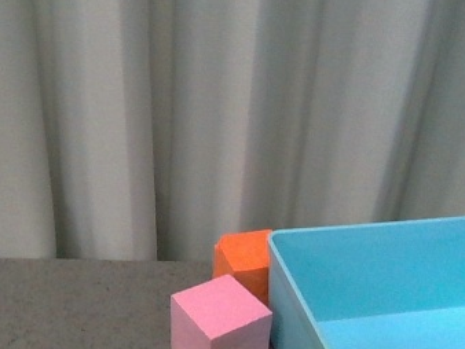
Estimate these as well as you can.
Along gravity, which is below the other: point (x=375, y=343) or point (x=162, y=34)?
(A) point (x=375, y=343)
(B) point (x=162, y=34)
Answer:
A
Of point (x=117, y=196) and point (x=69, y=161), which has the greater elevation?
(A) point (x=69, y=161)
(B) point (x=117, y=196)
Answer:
A
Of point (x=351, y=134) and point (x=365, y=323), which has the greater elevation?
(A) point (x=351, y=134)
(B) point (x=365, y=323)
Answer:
A
